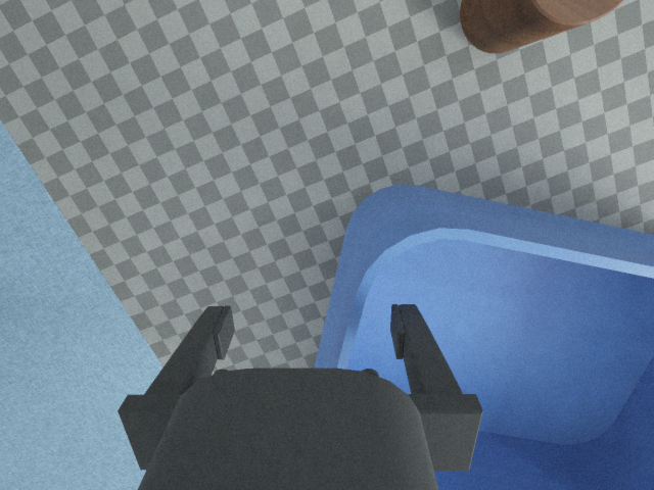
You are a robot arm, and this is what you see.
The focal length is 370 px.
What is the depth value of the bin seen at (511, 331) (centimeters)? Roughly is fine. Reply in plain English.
Around 22 cm.
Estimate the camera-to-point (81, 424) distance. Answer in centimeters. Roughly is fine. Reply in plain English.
Looks like 116 cm.
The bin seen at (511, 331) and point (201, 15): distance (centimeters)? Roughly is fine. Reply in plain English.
The distance is about 23 cm.
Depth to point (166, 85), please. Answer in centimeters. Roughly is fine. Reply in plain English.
It's about 18 cm away.
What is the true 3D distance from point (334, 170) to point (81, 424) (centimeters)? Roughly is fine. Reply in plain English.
Somewhere around 138 cm.
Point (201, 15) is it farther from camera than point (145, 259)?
No.
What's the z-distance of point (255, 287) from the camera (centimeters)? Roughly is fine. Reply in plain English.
I'd say 22 cm.
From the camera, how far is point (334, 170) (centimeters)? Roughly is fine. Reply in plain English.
19 cm or so.
